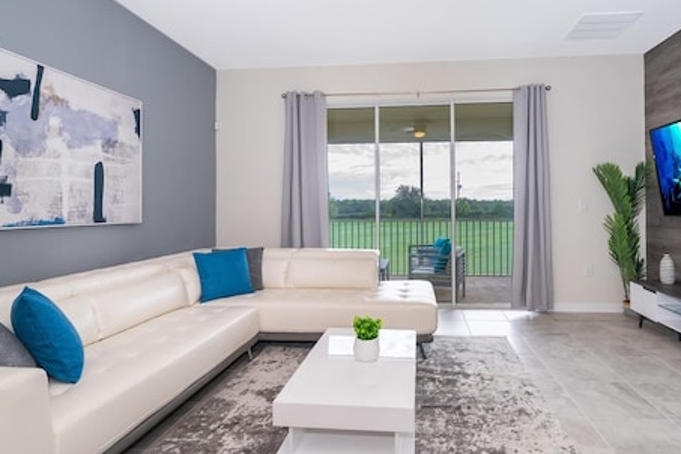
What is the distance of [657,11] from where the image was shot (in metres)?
2.98

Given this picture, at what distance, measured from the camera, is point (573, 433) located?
2053 millimetres

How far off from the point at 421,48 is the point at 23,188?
360 centimetres

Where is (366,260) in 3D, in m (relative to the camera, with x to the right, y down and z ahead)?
(0.27, 0.31, 3.72)

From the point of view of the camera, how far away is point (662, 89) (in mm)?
3635

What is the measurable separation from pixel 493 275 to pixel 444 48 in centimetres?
297

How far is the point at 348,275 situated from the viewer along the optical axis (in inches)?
146

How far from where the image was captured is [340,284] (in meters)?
3.73

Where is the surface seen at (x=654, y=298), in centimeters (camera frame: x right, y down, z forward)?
(288, 65, 332)

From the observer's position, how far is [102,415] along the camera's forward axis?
5.91 ft

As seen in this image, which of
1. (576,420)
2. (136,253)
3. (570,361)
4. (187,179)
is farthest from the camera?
(187,179)

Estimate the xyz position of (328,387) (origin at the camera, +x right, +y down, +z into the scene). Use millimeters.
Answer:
(-43, 756, 1935)

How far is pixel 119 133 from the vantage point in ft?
10.9

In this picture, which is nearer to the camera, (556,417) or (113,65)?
(556,417)

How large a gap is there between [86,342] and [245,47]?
3.13 meters

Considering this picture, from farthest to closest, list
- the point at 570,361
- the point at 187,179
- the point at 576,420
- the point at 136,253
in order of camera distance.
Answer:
the point at 187,179 > the point at 136,253 > the point at 570,361 > the point at 576,420

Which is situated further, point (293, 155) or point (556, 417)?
point (293, 155)

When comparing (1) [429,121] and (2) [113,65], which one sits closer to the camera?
(2) [113,65]

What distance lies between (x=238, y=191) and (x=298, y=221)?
91cm

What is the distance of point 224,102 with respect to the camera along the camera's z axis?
193 inches

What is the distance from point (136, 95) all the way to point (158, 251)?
1.44m

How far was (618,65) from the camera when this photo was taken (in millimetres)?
3983

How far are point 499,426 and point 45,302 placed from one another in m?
2.38
